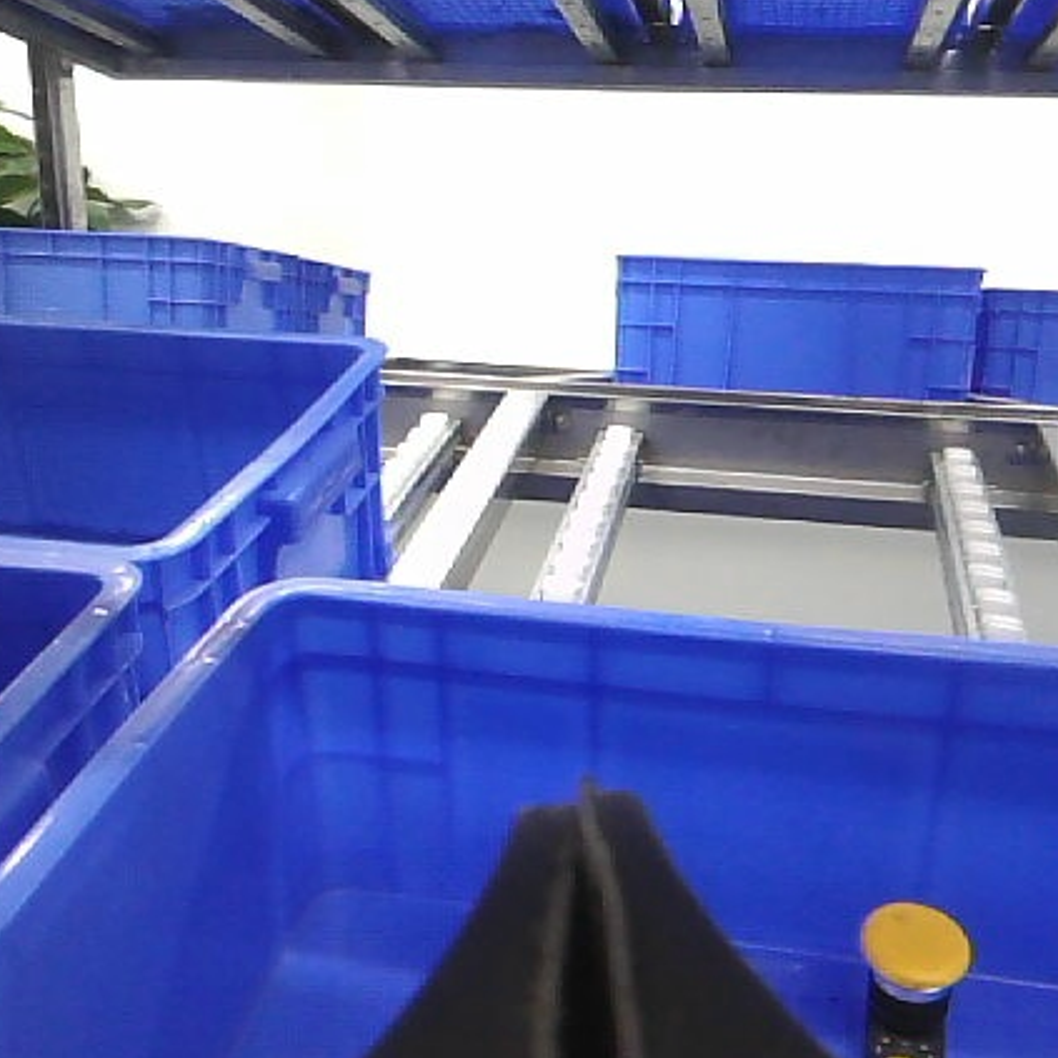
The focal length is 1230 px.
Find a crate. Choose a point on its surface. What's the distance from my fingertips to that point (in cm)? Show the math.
Where the fingertips would meet: pixel (587, 894), depth ≈ 11.7 cm
Crate: pixel (709, 323), depth ≈ 146.9 cm
Ahead = object depth - fingertip depth = 146.9 - 11.7 = 135.2 cm
Right of the fingertips ≈ 18.0 cm
Down from the fingertips ≈ -30.9 cm
Total distance = sqrt(ahead^2 + right^2 + down^2) = sqrt(135.2^2 + 18.0^2 + (-30.9)^2) = 139.8 cm
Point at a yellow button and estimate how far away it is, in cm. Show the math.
Pixel: (916, 946)
Opposite edges: (864, 945), (971, 945)
Span in the image = 971 - 864 = 107 px
True span ≈ 3.8 cm
Distance from the camera = focal length * true span / span in the image = 1230 * 3.8 / 107 = 43.7 cm
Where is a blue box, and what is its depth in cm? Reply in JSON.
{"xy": [208, 458], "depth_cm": 86.0}
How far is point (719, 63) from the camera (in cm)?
193.4
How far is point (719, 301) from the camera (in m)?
1.461
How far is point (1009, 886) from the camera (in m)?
0.504
